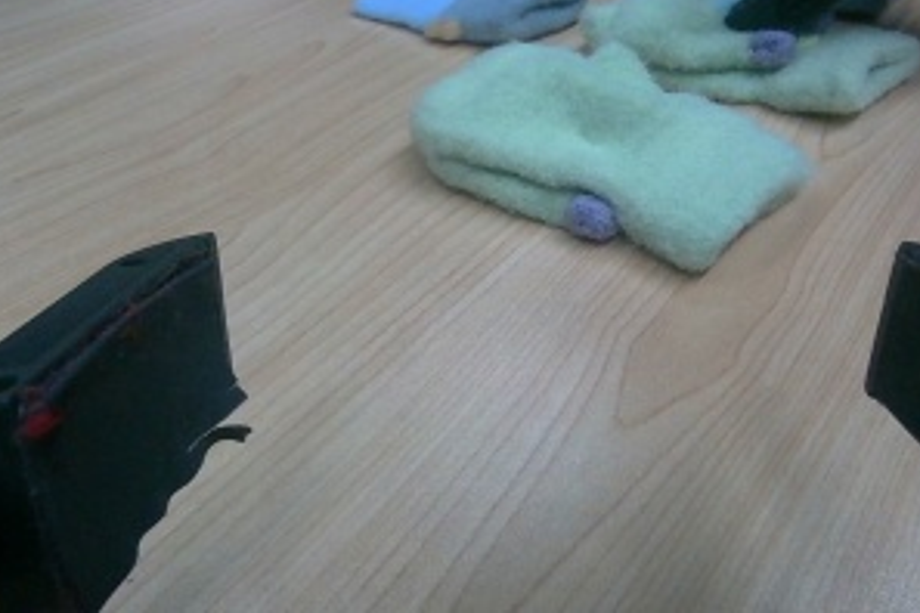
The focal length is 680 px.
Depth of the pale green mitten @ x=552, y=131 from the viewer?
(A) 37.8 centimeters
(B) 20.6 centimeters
(B)
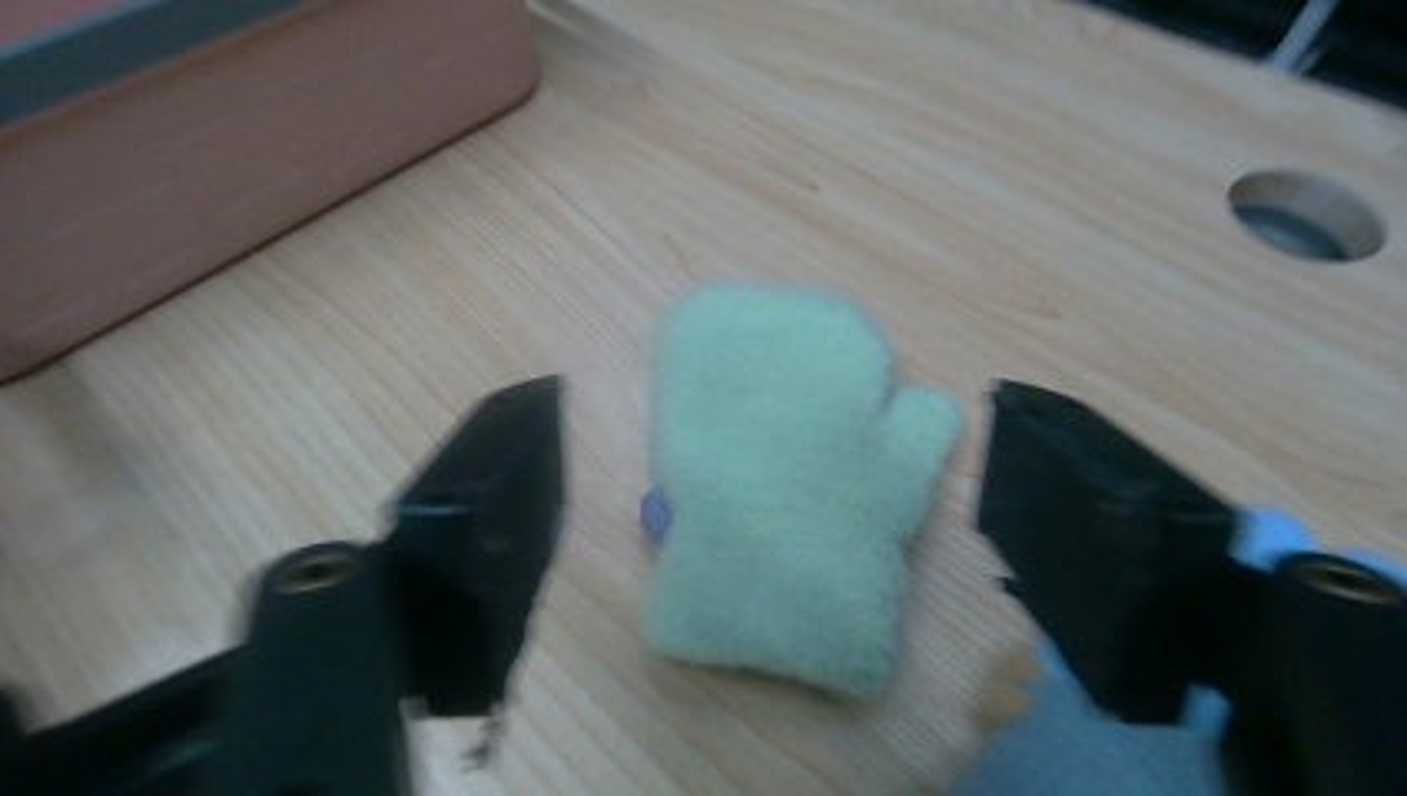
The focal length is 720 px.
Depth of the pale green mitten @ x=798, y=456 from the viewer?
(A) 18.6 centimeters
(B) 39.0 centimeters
(A)
